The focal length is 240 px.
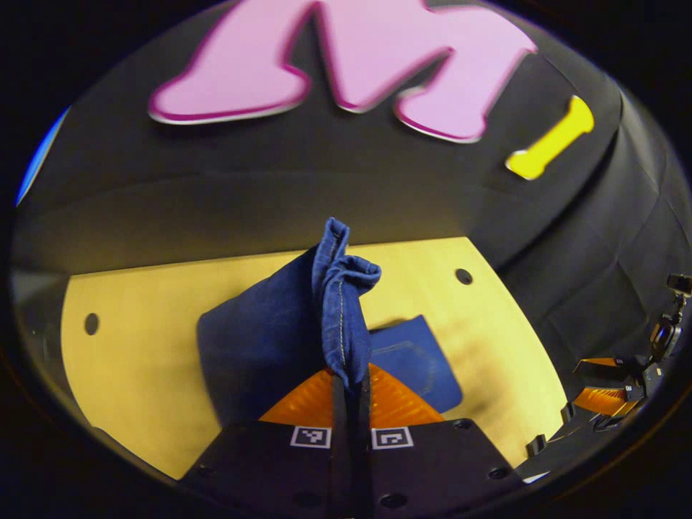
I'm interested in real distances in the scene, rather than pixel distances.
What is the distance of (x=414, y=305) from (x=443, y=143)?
0.344 meters

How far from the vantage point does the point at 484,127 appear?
221 millimetres

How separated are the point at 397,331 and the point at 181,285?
0.419 meters

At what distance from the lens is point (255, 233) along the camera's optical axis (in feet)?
1.086

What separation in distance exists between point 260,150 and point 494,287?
24.13 inches

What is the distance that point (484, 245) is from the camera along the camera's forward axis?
652mm

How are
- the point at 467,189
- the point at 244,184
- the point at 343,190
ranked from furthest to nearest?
the point at 467,189 → the point at 343,190 → the point at 244,184

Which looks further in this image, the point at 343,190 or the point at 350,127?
the point at 343,190

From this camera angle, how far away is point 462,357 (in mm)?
374

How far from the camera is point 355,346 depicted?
4.94 inches

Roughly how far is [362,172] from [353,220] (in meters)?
0.115

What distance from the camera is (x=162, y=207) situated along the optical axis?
0.667ft

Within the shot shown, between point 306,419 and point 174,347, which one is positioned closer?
point 306,419

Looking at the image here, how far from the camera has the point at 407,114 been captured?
19.4 cm

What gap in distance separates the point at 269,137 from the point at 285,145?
2.0 cm

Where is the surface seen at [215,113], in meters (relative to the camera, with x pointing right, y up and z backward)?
(-0.113, 0.142, -0.135)

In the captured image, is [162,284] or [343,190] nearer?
[343,190]

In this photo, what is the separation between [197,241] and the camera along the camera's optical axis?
0.297 m

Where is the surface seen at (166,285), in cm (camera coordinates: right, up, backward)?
(-37.0, -5.9, -36.8)

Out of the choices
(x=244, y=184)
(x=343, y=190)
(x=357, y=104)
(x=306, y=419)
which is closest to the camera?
(x=306, y=419)

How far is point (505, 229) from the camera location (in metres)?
0.584

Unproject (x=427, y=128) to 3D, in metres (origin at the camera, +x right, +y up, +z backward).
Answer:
(0.093, 0.176, -0.219)
